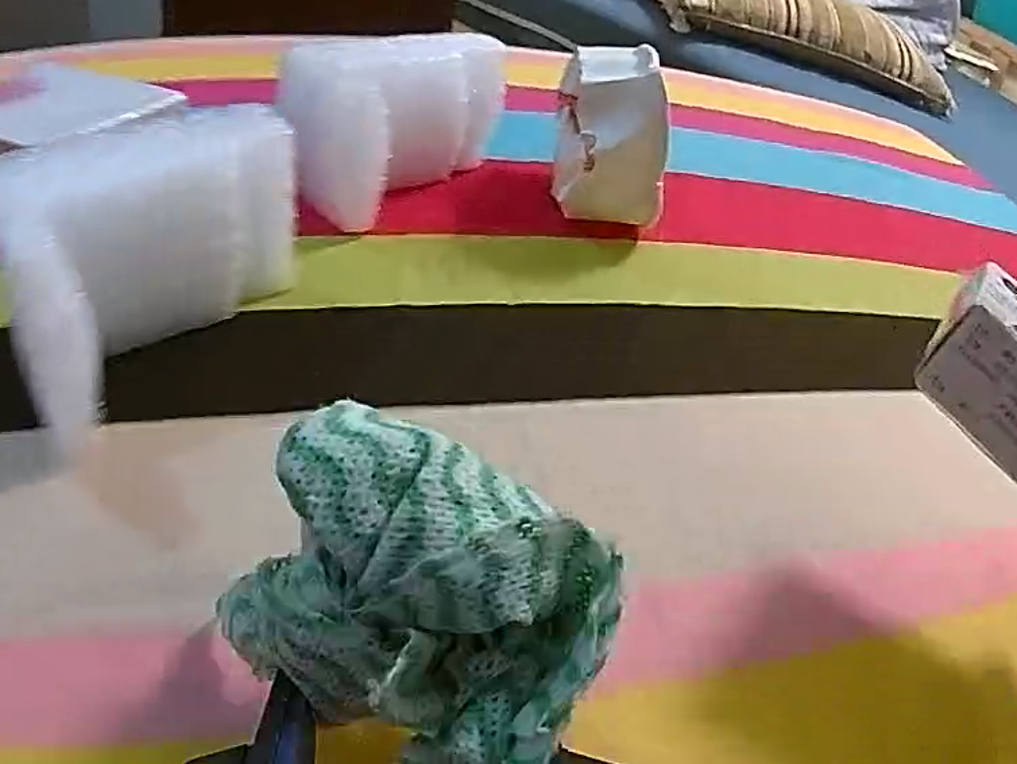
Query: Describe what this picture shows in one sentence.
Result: A gripper holds a crumpled green and white cloth above a colourful striped surface, with white translucent bundles, a dented white carton and a small box around it.
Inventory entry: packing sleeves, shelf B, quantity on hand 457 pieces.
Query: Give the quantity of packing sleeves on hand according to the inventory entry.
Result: 457 pieces
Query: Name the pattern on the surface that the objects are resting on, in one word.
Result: Striped
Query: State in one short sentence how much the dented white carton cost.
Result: The photo can't tell me what the carton cost.
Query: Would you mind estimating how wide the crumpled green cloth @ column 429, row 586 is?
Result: Best guess: 4.3 cm.
